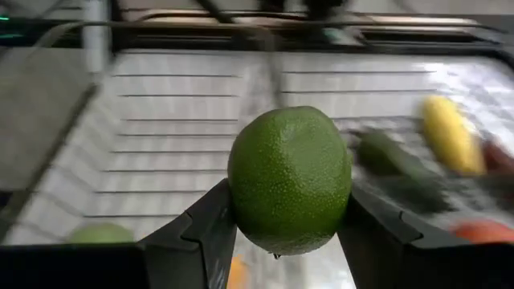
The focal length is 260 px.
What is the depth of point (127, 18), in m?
0.451
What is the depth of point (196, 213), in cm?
7.4
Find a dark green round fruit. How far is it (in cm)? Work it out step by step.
Position in the image: (290, 178)
Edge pixels: (231, 191), (350, 170)
Size in the image = √((350 - 231)² + (191 - 170)²) = 121 px
Actual size ≈ 4.0 cm
Distance = focal length × actual size / size in the image = 260 × 4.0 / 121 = 8.6 cm
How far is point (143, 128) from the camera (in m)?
0.346
